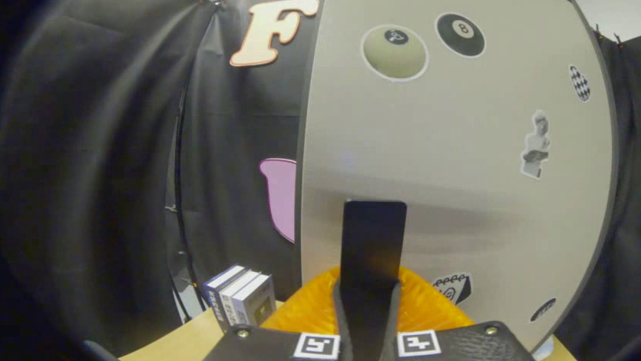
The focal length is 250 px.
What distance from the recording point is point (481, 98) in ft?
0.43

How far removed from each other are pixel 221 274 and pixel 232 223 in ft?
0.68

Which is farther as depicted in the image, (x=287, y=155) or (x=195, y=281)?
(x=195, y=281)

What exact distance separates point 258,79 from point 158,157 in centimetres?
42.3

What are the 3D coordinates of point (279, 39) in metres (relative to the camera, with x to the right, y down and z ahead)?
(-0.146, -0.478, 0.643)

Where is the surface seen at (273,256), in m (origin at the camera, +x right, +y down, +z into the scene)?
(-0.140, 0.247, 0.680)

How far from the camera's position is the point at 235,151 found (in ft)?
2.27

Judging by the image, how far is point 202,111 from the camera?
0.72m

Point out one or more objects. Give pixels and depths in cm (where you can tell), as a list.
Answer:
- white cabinet door (456, 137): 13.6 cm
- light wooden tabletop (180, 355)
- flat black handle (373, 236)

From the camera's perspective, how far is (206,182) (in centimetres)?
71.9

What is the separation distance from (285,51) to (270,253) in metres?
0.66

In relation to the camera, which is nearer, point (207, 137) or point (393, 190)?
point (393, 190)

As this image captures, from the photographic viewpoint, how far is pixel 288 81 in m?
0.64

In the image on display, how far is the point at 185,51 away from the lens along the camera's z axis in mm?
676

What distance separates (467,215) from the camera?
0.14 metres

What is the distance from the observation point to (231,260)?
72.1 cm

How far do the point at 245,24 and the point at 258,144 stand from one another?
51.0 centimetres

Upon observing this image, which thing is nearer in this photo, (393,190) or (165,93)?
(393,190)
